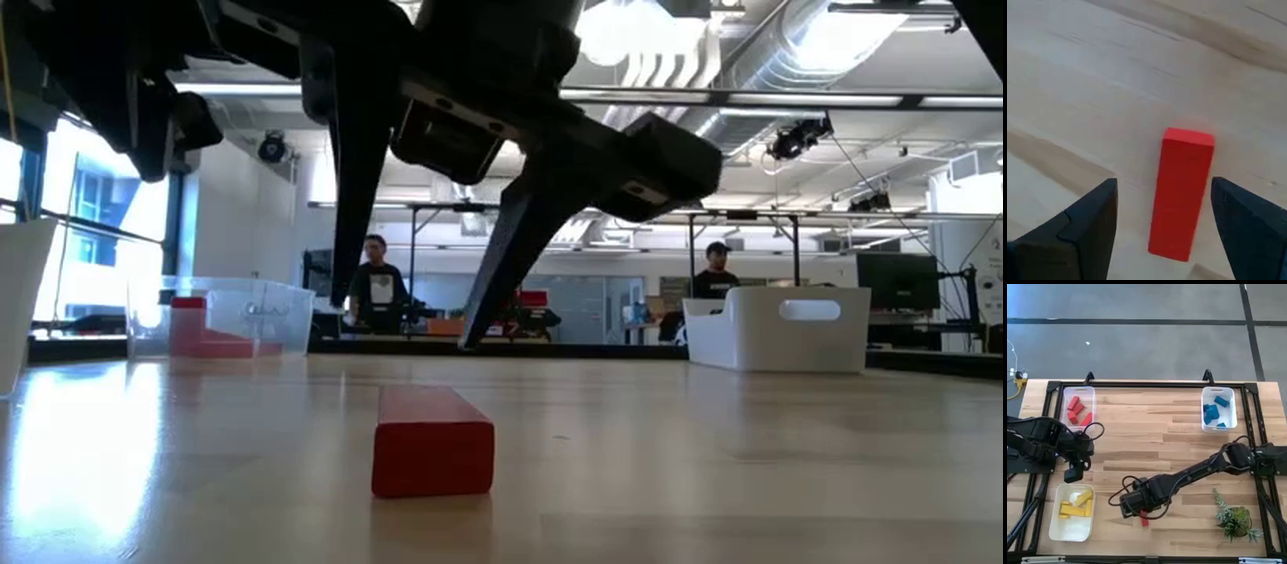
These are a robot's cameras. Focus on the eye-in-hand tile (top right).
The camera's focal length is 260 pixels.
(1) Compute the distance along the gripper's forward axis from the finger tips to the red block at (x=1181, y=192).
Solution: 0.019 meters
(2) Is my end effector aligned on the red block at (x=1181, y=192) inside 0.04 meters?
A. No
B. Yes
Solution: B
